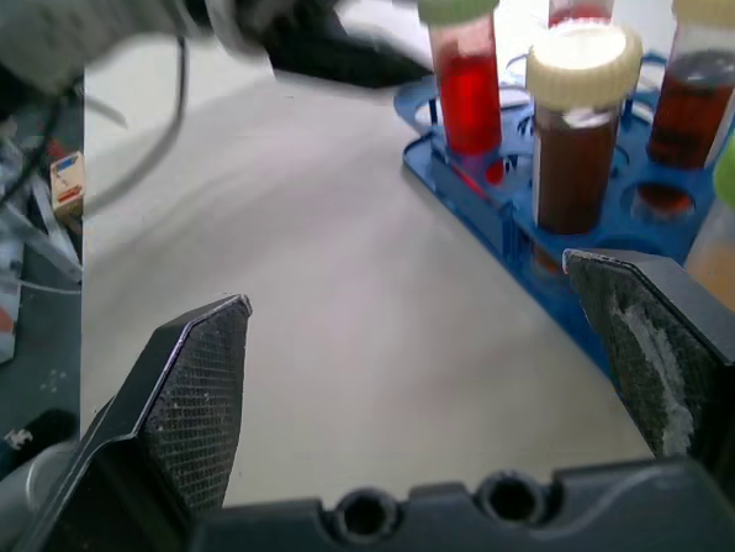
Operator: Distance from the spot at (x=601, y=16) to the spot at (x=64, y=9) (centimeters)? Tell me briefly.
Robot: 25.1 centimetres or so.
Operator: quick q: the spot at (x=491, y=121) under 10 centimetres from the cam? Return a boolean.
Robot: false
Operator: Please give distance of the spot at (x=379, y=135) from the spot at (x=623, y=94). Answer in centimeters. Tell me briefly.
Robot: Roughly 21.2 centimetres in a straight line.
Operator: Is the spot at (x=379, y=135) located more distant from the camera compared to the spot at (x=623, y=94)? Return a boolean.
Robot: true
Operator: Find the distance between the spot at (x=491, y=121) and the spot at (x=313, y=32). Answer in centimeters. Tell me briefly.
Robot: Approximately 9.4 centimetres.
Operator: I want to know how far the spot at (x=313, y=32) is from the camera. Answer in centimeters. Tell me briefly.
Robot: Roughly 21.6 centimetres.
Operator: How far into the scene is the spot at (x=601, y=16), counting from the camera (centimeters)? Tell me briefly.
Robot: Approximately 22.1 centimetres.
